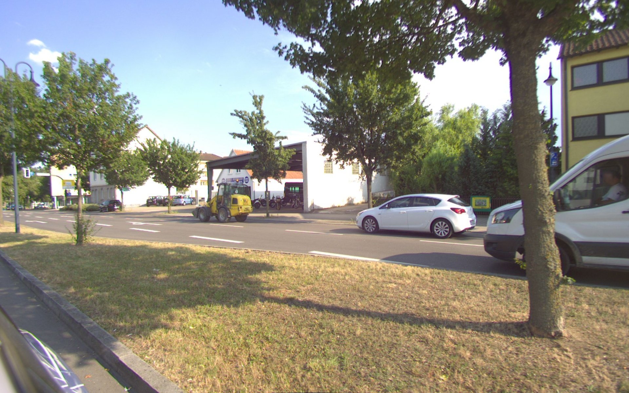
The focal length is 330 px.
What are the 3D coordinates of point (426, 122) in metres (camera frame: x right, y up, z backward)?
(5.75, 3.45, -16.06)

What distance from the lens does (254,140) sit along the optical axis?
21157 millimetres

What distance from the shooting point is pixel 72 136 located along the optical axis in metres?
8.22

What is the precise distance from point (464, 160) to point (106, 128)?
20.7 m

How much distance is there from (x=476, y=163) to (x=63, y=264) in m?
18.1

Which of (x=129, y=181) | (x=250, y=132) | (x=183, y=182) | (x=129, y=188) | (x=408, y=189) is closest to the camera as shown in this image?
(x=250, y=132)

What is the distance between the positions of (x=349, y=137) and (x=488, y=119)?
32.3ft

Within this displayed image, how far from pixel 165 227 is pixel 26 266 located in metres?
10.8

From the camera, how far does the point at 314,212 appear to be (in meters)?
24.1

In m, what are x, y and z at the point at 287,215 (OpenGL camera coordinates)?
(-1.66, -1.46, -25.05)

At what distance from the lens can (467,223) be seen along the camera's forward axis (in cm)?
1012

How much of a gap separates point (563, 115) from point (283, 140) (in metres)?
15.4

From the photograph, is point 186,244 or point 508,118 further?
point 508,118

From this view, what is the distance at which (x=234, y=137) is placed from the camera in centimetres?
2152

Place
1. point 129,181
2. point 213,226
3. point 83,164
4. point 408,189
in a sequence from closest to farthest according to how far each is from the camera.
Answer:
point 83,164 < point 213,226 < point 408,189 < point 129,181

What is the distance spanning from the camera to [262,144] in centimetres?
2149

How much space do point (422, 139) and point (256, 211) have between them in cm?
955

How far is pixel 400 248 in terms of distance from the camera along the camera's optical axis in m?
8.89

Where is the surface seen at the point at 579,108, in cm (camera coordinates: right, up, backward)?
(1182, 367, -1430)

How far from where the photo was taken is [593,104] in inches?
551

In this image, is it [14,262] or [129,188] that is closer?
[14,262]

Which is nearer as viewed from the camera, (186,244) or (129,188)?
(186,244)

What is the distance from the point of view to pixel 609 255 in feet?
16.3
